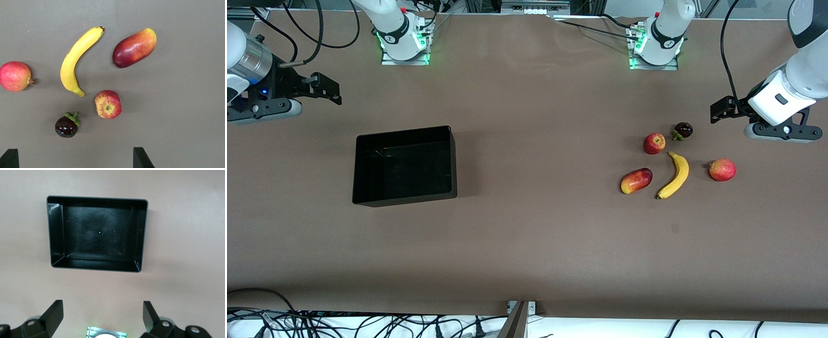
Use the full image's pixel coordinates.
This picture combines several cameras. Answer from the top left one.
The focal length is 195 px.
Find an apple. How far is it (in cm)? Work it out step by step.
Position in the image: (108, 104)
Edges: (105, 90), (111, 118)
Apparent size = sqrt((111 - 105)^2 + (118 - 90)^2) = 29 px
True size: about 7.1 cm
Depth = focal length * true size / apparent size = 195 * 7.1 / 29 = 47.7 cm
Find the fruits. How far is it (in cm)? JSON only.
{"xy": [66, 127], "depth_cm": 50.9}
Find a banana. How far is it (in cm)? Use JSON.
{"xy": [76, 59], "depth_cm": 48.1}
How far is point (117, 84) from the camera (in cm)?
53.0
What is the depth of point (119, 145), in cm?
57.6
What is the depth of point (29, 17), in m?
0.491
